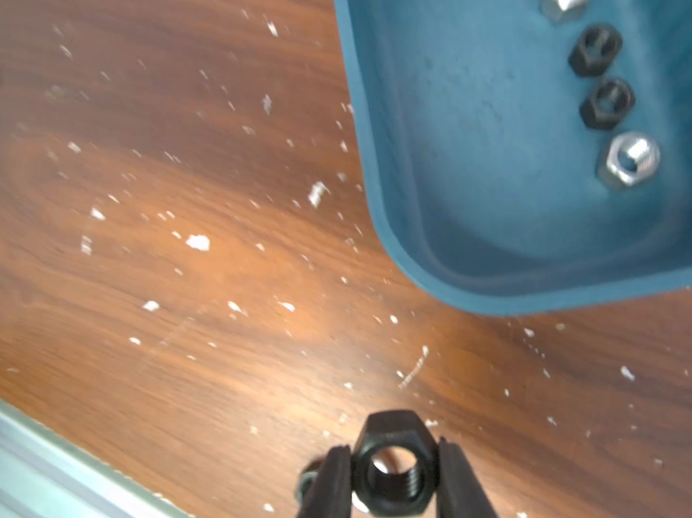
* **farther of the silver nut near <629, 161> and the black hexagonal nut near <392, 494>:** silver nut
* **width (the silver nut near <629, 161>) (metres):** 0.028
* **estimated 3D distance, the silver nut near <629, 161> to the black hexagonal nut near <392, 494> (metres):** 0.192
